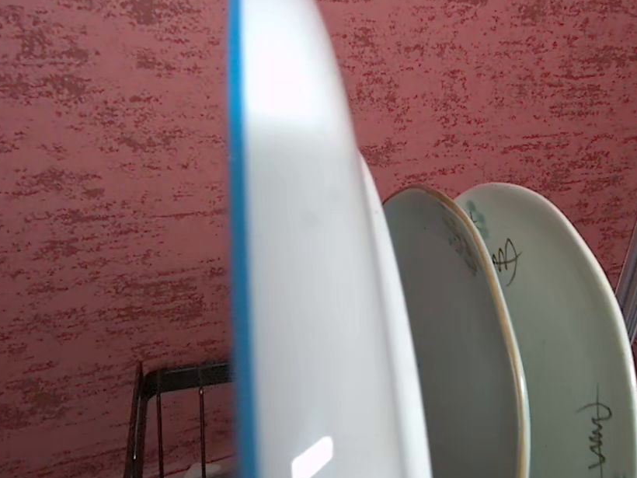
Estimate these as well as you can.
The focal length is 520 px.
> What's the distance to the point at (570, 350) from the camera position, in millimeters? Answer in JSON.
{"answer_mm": 226}
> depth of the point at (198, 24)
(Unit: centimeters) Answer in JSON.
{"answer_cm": 41.4}
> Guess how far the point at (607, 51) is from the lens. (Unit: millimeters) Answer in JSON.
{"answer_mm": 552}
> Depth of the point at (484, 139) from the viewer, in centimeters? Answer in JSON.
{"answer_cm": 54.4}
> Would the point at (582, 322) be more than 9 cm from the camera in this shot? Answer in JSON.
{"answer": true}
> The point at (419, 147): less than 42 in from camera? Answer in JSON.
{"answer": true}
